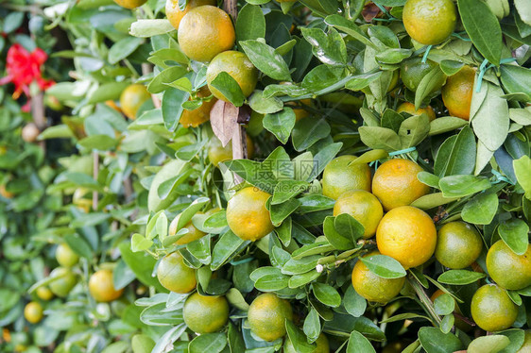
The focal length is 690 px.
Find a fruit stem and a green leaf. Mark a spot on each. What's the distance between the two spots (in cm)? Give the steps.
Fruit stem: pixel (424, 298), depth: about 54.0 cm
Green leaf: pixel (491, 118), depth: about 50.3 cm
Offset in the image plane: about 14.3 cm
Depth offset = 54.0 - 50.3 = 3.7 cm
Straight-line distance = sqrt(offset in the image plane^2 + depth offset^2) = sqrt(14.3^2 + 3.7^2) = 14.8 cm
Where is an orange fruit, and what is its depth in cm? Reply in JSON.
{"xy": [406, 236], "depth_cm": 49.6}
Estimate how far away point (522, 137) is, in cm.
50.2
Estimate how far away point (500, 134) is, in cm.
49.8
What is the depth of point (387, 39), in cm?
53.6
